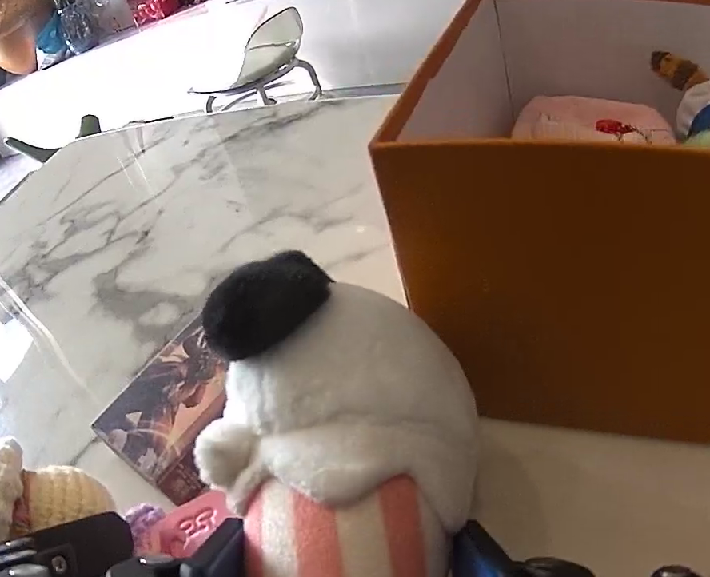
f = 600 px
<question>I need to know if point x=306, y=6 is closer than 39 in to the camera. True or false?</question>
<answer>False.</answer>
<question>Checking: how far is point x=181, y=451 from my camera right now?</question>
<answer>8.6 in.</answer>
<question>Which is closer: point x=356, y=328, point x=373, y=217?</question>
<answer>Point x=356, y=328.</answer>
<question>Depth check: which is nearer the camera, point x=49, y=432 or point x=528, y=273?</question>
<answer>Point x=528, y=273.</answer>
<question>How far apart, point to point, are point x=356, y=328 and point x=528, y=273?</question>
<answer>2.5 in.</answer>
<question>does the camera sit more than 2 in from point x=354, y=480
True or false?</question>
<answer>True.</answer>
